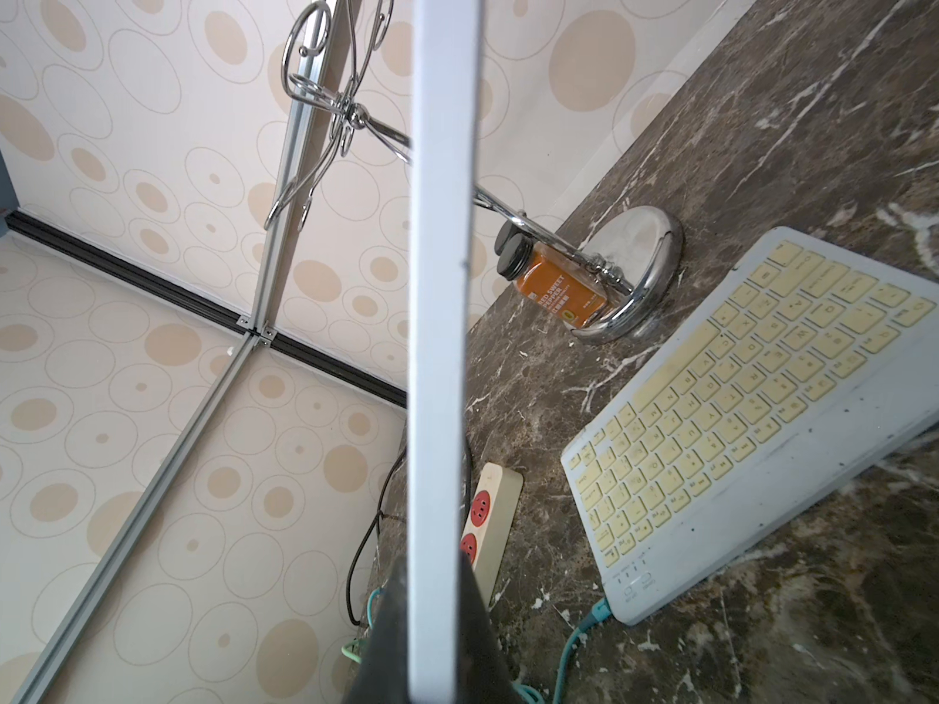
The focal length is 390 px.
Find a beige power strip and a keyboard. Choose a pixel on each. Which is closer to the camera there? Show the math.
Beige power strip: at (501, 482), depth ≈ 42.8 cm
Keyboard: at (826, 353), depth ≈ 22.0 cm
Depths: 22.0 < 42.8
Closer to the camera: keyboard
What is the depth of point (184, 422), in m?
0.790
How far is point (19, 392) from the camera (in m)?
0.689
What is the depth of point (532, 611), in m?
0.349
